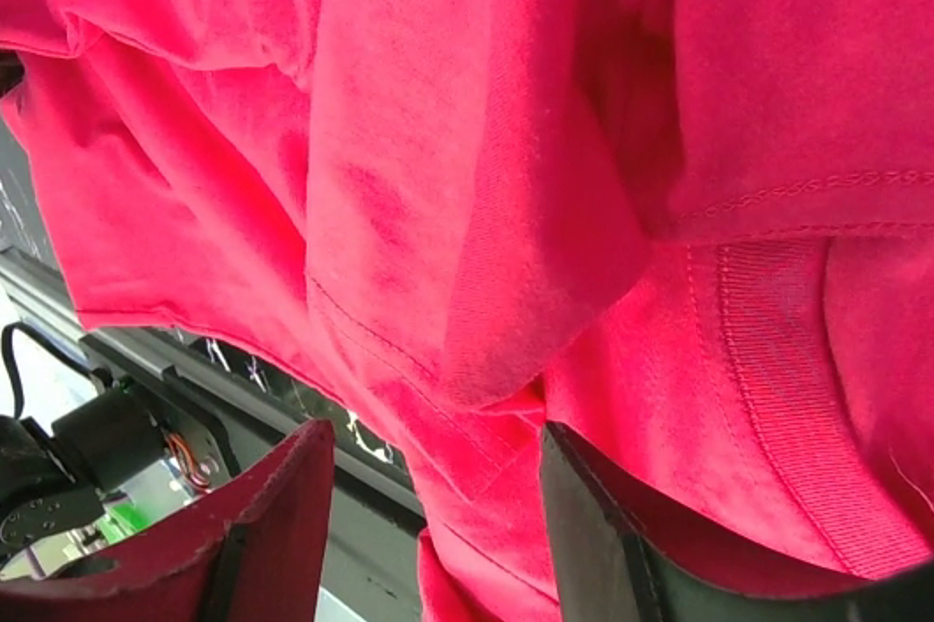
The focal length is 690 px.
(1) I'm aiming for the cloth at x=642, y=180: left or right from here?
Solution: It's right for the cloth at x=642, y=180.
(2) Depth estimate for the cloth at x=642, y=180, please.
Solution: Depth: 0.130 m.
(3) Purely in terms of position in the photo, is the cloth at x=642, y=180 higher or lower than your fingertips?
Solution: The cloth at x=642, y=180 is higher in the photo.
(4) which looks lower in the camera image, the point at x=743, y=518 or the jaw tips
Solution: In the camera image, the point at x=743, y=518 appears lower than the jaw tips.
